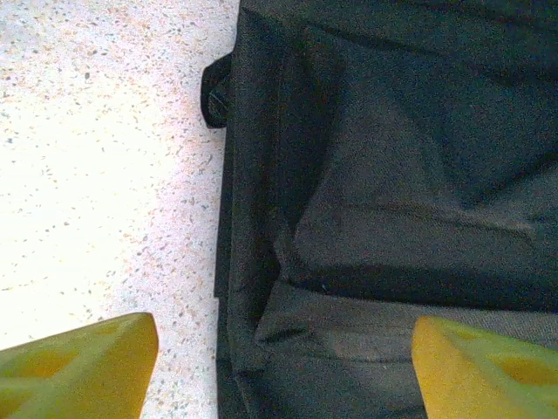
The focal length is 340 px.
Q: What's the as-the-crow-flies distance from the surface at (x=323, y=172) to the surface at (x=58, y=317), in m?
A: 0.200
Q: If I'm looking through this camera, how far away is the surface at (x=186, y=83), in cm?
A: 26.3
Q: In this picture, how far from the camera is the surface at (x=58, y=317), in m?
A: 0.226
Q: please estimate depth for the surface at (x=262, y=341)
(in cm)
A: 18.1
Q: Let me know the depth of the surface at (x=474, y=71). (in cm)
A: 21.9
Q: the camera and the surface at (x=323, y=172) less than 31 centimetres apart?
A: Yep.
